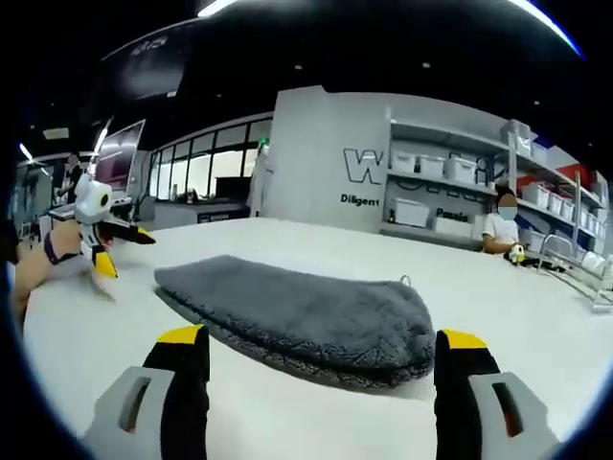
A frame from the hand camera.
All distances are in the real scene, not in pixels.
| spatial distance the spot at pixel (x=349, y=197) to the spot at pixel (x=147, y=268) | 2.54m |
| farther from viewpoint the spot at pixel (x=147, y=268) vs the spot at pixel (x=349, y=197) | the spot at pixel (x=349, y=197) |
| farther of the spot at pixel (x=449, y=194) and the spot at pixel (x=433, y=286) | the spot at pixel (x=449, y=194) |
| the spot at pixel (x=285, y=133) → the spot at pixel (x=303, y=131) length | 0.26m |
